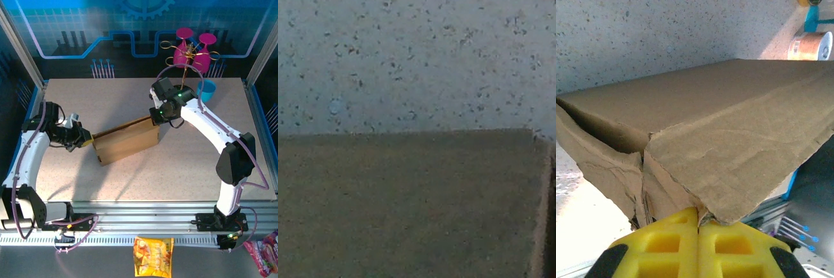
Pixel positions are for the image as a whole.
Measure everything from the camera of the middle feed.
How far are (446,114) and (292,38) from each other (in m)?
0.10

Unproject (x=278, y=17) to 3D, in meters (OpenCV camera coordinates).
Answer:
(-0.076, -0.069, 0.304)

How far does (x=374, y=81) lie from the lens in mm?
285

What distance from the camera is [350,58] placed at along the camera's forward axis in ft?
0.95

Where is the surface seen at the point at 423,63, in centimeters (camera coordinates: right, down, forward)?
(0.4, -4.1, 27.6)

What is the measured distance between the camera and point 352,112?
290mm

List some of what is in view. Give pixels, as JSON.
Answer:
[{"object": "paper box", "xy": [328, 224]}]

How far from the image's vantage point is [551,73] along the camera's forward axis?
9.92 inches

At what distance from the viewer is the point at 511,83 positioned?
259 millimetres

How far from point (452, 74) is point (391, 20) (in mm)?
46

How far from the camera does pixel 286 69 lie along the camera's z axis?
30.3 cm

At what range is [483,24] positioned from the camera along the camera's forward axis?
264mm

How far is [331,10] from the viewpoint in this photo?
0.29 meters

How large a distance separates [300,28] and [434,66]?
82 millimetres
